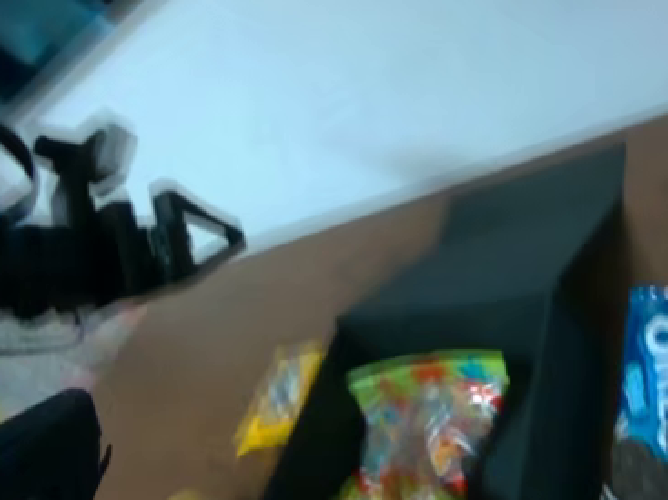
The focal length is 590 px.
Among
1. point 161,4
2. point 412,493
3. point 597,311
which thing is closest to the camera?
point 412,493

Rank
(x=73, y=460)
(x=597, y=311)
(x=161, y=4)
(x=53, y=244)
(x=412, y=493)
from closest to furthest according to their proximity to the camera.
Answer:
(x=73, y=460), (x=53, y=244), (x=412, y=493), (x=597, y=311), (x=161, y=4)

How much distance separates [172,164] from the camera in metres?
0.85

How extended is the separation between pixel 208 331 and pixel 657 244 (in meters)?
0.59

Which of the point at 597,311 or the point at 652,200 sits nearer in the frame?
the point at 597,311

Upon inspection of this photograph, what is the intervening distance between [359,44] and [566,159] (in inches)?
9.39

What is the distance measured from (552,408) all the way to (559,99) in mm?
348

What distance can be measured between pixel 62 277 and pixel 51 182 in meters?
0.07

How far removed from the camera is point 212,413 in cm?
67.9

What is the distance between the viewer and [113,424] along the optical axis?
82.7 centimetres

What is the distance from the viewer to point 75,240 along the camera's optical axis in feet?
1.23

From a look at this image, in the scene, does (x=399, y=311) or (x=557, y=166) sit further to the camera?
(x=557, y=166)

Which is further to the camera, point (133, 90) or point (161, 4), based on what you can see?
point (133, 90)

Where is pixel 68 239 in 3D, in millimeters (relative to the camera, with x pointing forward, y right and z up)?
(374, -162, 7)

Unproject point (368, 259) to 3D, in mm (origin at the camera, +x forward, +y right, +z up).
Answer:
(683, 41, -10)

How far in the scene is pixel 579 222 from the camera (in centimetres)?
44.4

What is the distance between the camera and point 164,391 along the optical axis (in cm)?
78.8

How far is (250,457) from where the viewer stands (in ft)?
1.90

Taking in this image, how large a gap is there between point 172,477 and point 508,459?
394mm

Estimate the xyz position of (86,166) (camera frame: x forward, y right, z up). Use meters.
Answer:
(0.397, -0.162, 0.056)

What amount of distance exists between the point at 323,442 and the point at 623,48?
16.66 inches

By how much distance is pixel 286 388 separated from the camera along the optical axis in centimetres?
56.0

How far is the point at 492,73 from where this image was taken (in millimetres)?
564
